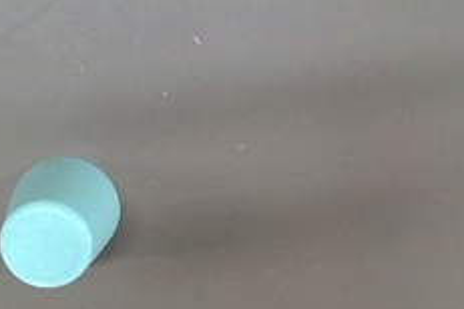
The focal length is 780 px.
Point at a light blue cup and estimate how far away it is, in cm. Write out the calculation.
Position in the image: (61, 217)
Edges: (10, 198), (105, 246)
Apparent size = √((105 - 10)² + (246 - 198)²) = 106 px
Real size ≈ 6.6 cm
Distance from the camera = focal length · real size / apparent size = 780 · 6.6 / 106 = 48.6 cm
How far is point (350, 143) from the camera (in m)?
0.55
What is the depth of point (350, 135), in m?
0.55
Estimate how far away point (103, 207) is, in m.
0.52
